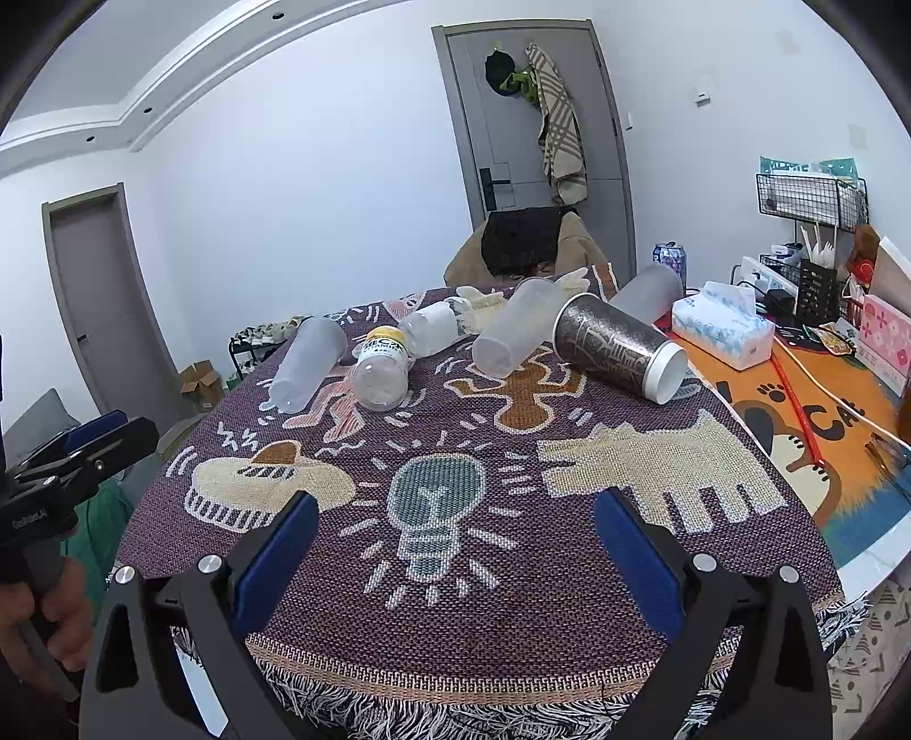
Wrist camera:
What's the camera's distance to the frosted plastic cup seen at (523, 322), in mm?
426 mm
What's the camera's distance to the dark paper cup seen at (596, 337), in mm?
337 mm
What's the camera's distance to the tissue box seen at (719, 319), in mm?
354 mm
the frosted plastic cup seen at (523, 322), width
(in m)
0.067 m
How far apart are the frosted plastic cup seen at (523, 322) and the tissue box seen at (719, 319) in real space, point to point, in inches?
10.6 in
